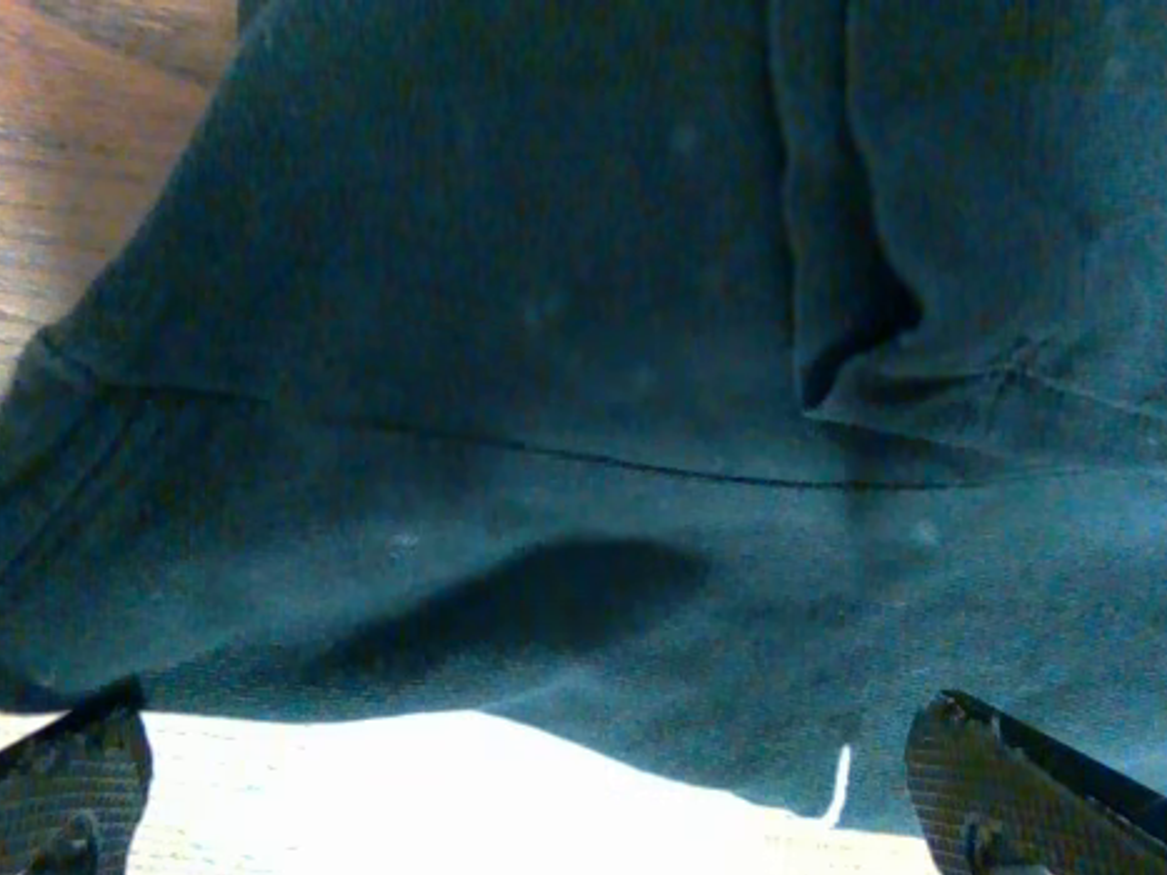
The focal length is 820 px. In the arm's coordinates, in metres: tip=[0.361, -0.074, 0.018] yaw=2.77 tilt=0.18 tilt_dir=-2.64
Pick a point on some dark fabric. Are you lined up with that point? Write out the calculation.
Dark fabric: pixel (670, 386)
Where the gripper would land: (503, 627)
Offset right in the picture ≈ 0.023 m
Offset up in the picture ≈ 0.036 m
Picture right, in the arm's axes = (cos(yaw), sin(yaw)) = (cos(2.77), sin(2.77)) = (-0.932, 0.363)
Picture up, in the arm's axes = (-sin(yaw), cos(yaw)) = (-0.363, -0.932)
Move = offset right × picture right + offset up × picture up = 0.023 × (-0.932, 0.363) + 0.036 × (-0.363, -0.932) = (-0.035, -0.025) m
New position = tip + move = (0.361, -0.074) + (-0.035, -0.025) = (0.326, -0.099) m
Length of the move = √((-0.035)² + (-0.025)²) = 0.043 m
Lined up (within 0.02 m)? 0.043 ≥ 0.02, so no
